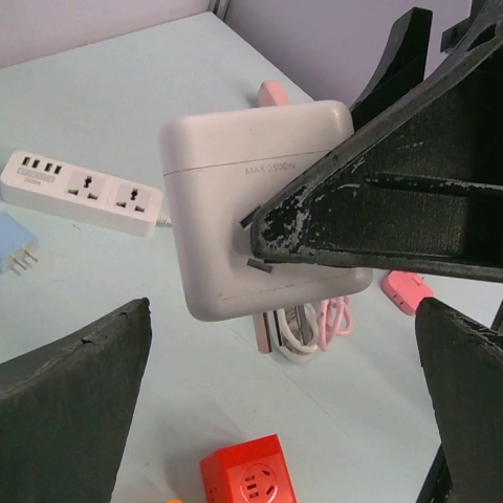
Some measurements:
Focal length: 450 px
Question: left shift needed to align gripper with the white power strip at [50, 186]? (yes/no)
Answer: yes

